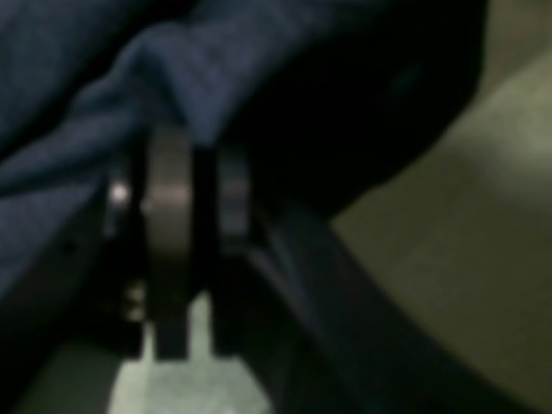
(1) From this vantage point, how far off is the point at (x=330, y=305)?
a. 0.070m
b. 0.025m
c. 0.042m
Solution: a
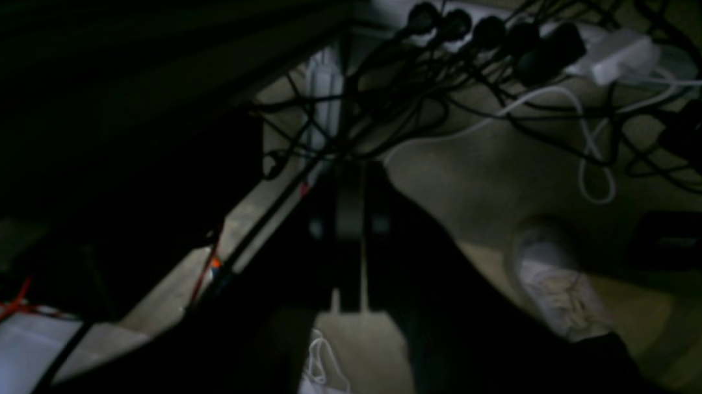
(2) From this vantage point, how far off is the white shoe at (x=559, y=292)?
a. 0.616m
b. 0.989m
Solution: a
